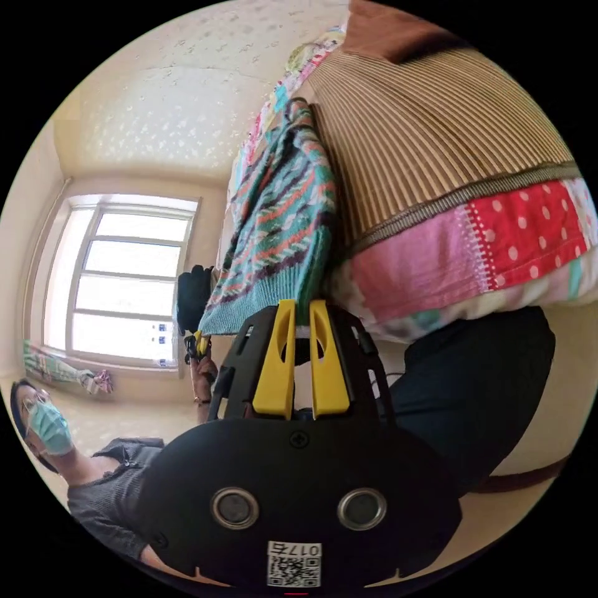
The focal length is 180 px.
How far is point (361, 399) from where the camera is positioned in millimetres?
61

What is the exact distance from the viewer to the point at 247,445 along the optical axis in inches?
1.66

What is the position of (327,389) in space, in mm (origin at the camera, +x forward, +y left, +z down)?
(66, -12, 33)

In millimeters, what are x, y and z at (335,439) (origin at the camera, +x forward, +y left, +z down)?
(44, -11, 40)

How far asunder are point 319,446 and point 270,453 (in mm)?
15

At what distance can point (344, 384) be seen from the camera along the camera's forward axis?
0.07 m

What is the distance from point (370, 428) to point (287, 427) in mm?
27

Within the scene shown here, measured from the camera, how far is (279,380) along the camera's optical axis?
0.227 ft

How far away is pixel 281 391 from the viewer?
6.5 centimetres

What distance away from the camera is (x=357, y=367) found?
73 mm

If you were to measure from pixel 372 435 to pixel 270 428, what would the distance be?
1.28 inches

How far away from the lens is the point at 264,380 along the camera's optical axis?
2.70 inches

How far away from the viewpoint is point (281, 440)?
0.04 meters

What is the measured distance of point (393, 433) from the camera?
44 mm

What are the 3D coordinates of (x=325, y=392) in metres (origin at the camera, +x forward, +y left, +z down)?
(0.065, -0.011, 0.034)
